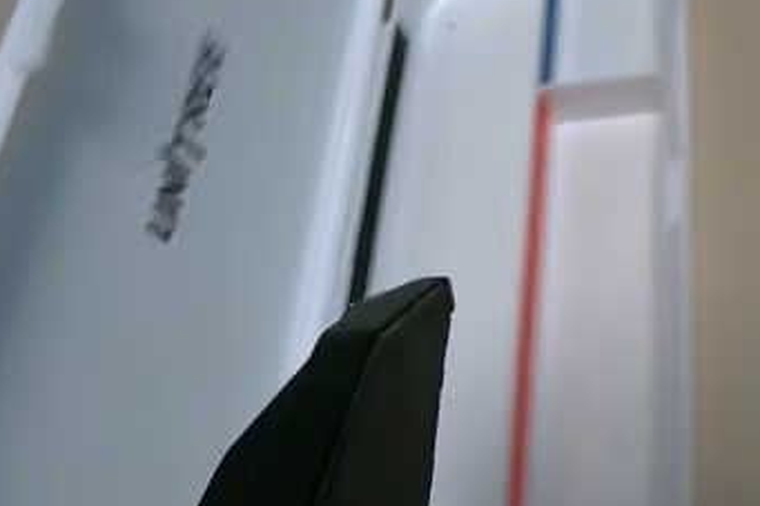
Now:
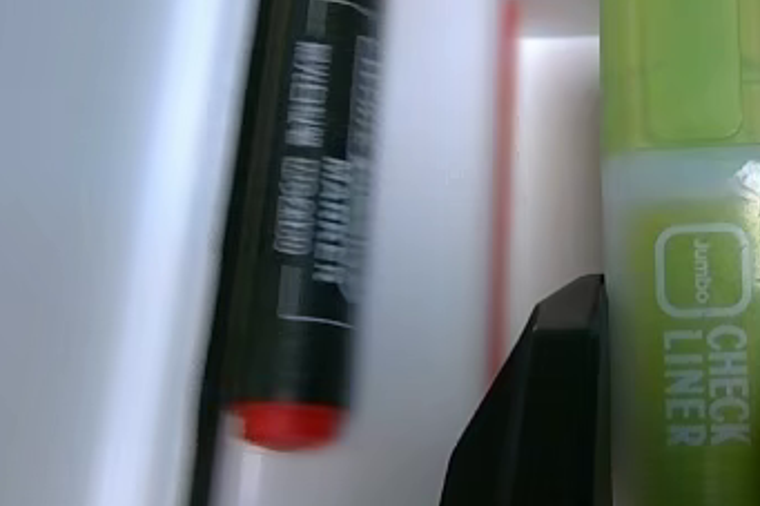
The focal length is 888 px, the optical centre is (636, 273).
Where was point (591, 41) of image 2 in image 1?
[604, 121]
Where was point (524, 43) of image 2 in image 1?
[557, 128]
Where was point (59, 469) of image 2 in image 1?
[257, 397]
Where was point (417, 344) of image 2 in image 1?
[482, 325]
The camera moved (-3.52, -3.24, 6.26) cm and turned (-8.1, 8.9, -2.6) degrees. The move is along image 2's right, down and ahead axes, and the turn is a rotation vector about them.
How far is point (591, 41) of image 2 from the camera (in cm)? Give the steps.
In image 1: (604, 121)
Lens distortion: small
Without the rotation = (604, 121) rotated by (8.1, -8.9, 2.6) degrees = (470, -21)
Shift in x = 470 − 591 = -121 px
Pixels from centre = 470 − 636 = -166 px
Depth = (focal length × move right − pixels from centre × move ahead) / shift = (888 × (-3.52) − (-166) × 6.26) / (-121) = (-3125.76 − (-1039.16)) / (-121) = -2086.6 / (-121) = 17.2 cm
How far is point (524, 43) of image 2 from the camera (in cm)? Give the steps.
In image 1: (557, 128)
Lens distortion: small
Without the rotation = (557, 128) rotated by (8.1, -8.9, 2.6) degrees = (419, -18)
Shift in x = 419 − 524 = -105 px
Pixels from centre = 419 − 636 = -217 px
Depth = (focal length × move right − pixels from centre × move ahead) / shift = (888 × (-3.52) − (-217) × 6.26) / (-105) = (-3125.76 − (-1358.42)) / (-105) = -1767.34 / (-105) = 16.8 cm
